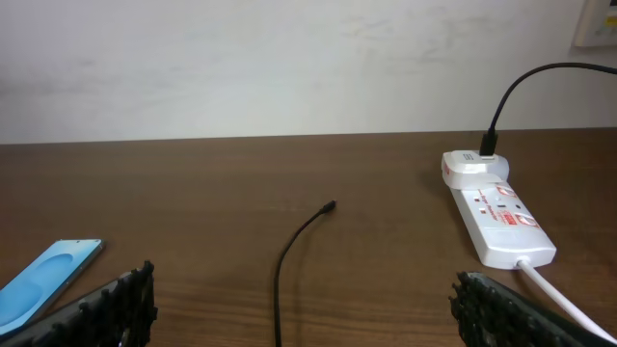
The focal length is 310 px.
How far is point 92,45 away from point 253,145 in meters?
0.360

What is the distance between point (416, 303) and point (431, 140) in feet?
1.178

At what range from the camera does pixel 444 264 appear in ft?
1.036

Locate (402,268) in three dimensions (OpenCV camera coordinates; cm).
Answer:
(9.8, 9.7, 31.7)

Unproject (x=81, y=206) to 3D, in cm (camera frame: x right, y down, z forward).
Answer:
(-34.2, 5.2, 47.3)

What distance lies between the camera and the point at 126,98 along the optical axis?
2.098ft

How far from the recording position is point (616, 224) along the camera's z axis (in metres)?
0.342

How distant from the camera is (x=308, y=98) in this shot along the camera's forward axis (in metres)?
0.595

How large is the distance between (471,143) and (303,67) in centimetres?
32.5

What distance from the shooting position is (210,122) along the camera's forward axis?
644 mm

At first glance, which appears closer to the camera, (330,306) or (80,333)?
(80,333)

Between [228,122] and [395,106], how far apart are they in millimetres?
332

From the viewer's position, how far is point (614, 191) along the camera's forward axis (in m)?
0.392

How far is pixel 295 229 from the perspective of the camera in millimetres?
382

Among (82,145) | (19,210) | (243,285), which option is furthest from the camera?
(82,145)

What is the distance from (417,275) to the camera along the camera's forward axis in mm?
308

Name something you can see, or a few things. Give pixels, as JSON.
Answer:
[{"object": "cable", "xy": [278, 289]}]

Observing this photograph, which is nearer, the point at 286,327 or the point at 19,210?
the point at 286,327
